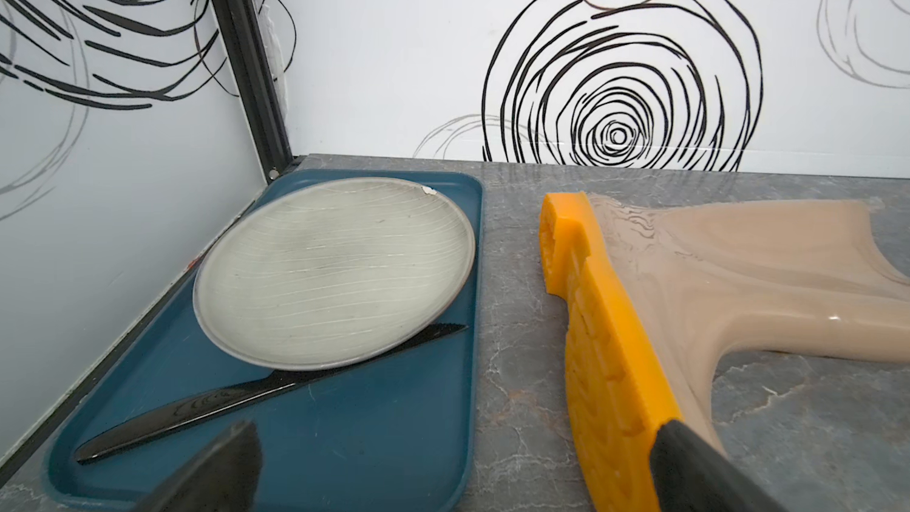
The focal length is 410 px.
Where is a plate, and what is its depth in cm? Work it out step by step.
Location: (332, 268)
Opposite edges: (201, 326), (468, 220)
Apparent size = sqrt((468 - 201)^2 + (326 - 220)^2) = 287 px
Actual size: about 19.8 cm
Distance = focal length * actual size / apparent size = 410 * 19.8 / 287 = 28.3 cm
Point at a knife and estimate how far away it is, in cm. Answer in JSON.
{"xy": [195, 410], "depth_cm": 23.0}
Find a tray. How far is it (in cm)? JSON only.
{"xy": [383, 433], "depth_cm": 22.4}
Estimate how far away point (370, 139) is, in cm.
53.8
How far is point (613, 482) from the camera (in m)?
0.168
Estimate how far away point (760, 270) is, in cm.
26.7
